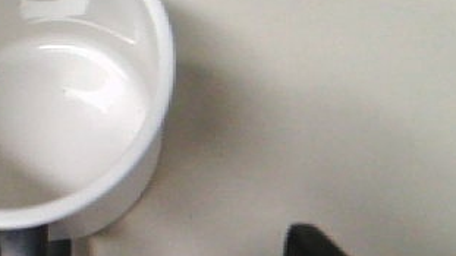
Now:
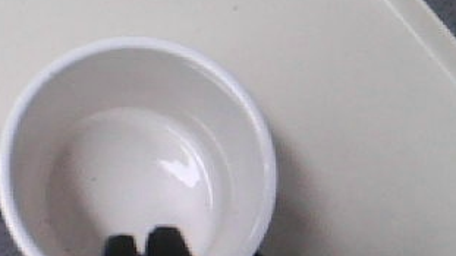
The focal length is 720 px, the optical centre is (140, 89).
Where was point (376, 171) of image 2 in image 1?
[286, 57]
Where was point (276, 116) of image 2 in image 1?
hidden
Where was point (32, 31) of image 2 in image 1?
out of view
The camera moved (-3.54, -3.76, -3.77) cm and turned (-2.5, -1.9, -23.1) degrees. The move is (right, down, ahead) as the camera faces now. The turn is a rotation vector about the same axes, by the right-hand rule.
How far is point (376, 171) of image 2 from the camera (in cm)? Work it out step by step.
Same point in image 1: (286, 57)
Lens distortion: small
With the camera's turn undone = (286, 57) rotated by (2.5, 1.9, 23.1) degrees = (318, 91)
Shift in y = 91 - 171 = -80 px
Pixels from centre = 91 - 89 = 2 px
Depth = (focal length * move down - pixels from centre * move ahead) / shift = (720 * (-3.76) - 2 * (-3.77)) / (-80) = (-2707.2 - (-7.54)) / (-80) = -2699.66 / (-80) = 33.7 cm
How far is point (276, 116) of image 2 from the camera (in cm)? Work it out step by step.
Same point in image 1: hidden, so can't triangulate
Estimated depth ~ 34.2 cm
